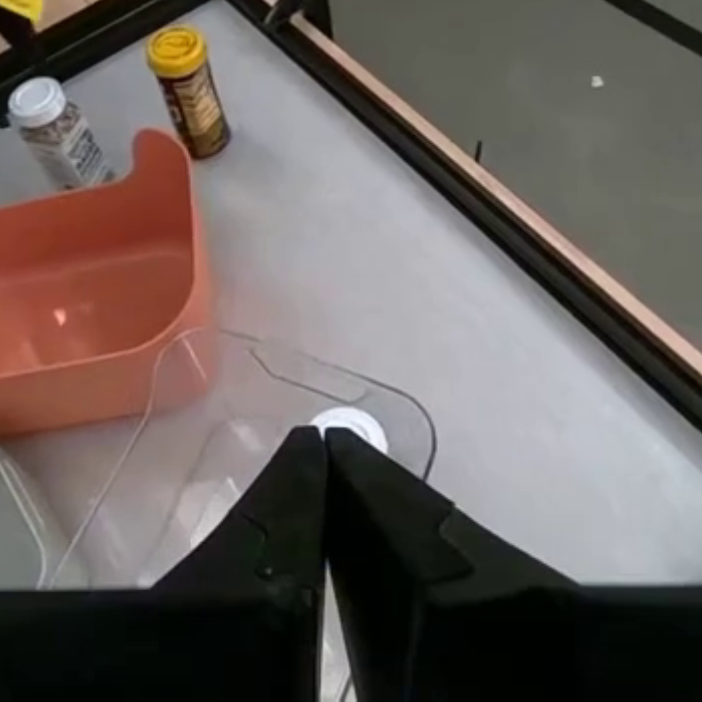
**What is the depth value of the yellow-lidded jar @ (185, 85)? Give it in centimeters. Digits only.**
52.7

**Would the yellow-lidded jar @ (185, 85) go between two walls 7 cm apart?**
Yes.

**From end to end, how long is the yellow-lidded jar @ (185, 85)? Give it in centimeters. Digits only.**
11.2

